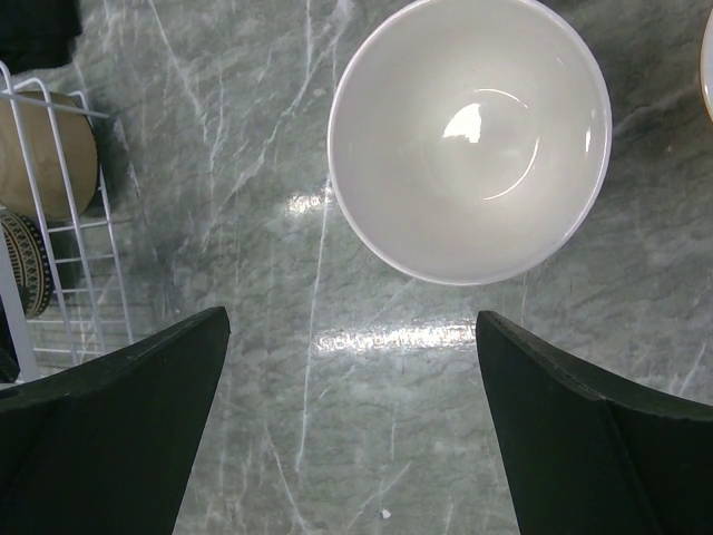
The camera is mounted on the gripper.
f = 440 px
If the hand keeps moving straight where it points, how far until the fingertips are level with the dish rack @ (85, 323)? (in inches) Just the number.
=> 6.4
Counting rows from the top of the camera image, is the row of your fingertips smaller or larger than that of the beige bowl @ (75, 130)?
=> larger
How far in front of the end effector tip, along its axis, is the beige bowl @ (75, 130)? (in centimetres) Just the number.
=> 22.6
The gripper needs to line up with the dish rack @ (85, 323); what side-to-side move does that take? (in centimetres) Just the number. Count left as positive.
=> 29.1
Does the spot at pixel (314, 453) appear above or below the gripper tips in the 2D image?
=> below
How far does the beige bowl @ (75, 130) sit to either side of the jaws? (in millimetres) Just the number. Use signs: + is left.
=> 232
